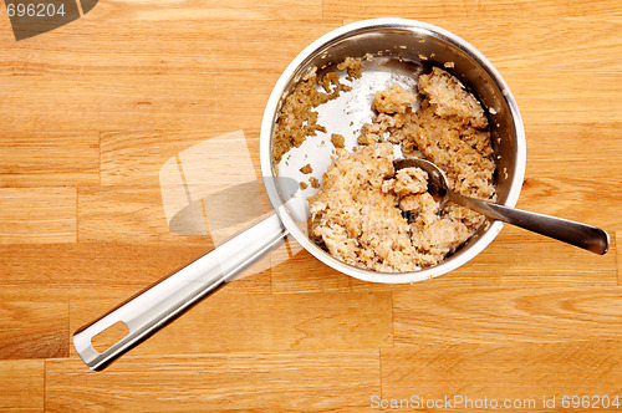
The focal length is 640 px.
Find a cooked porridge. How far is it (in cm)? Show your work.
Pixel: (402, 197)
Endpoints: (332, 254), (469, 95)
Apparent size = √((469 - 332)² + (254 - 95)²) = 210 px
Physical size ≈ 15.3 cm
Distance = focal length × physical size / apparent size = 640 × 15.3 / 210 = 46.6 cm
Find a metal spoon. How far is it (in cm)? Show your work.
Pixel: (513, 215)
Endpoints: (393, 163), (607, 248)
Apparent size = √((607 - 393)² + (248 - 163)²) = 230 px
Physical size ≈ 14.2 cm
Distance = focal length × physical size / apparent size = 640 × 14.2 / 230 = 39.5 cm
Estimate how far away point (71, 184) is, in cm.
51.0
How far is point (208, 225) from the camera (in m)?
0.506
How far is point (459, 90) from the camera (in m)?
0.477
